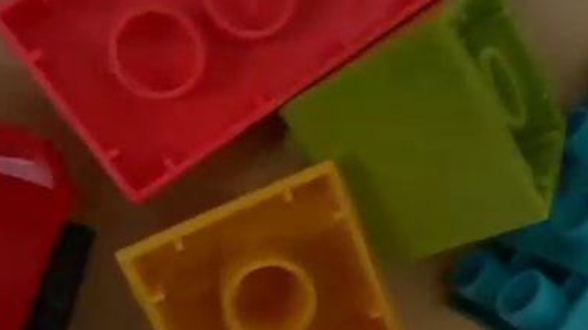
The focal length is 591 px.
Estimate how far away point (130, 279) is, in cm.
7.6
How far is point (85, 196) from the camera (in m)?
0.097
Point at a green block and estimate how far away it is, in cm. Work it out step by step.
Location: (431, 131)
Edge pixels: (383, 44), (509, 230)
Apparent span = sqrt((509 - 383)**2 + (230 - 44)**2) = 225 px
True span ~ 3.2 cm
Depth = focal length * true span / apparent span = 591 * 3.2 / 225 = 8.4 cm
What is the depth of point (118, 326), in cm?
10.2
